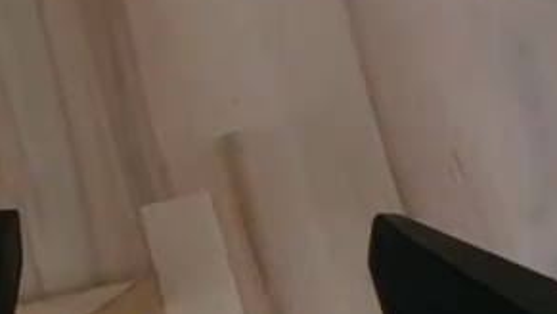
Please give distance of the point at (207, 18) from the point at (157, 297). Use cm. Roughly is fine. That's roughly 16 centimetres.
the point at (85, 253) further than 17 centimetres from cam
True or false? true
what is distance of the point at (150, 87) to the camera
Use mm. Somewhere near 338 millimetres.
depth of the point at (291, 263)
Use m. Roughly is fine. Roughly 0.33 metres from the viewpoint.
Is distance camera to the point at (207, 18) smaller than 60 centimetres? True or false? true
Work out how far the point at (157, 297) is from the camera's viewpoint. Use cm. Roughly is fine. The depth is 34 centimetres.
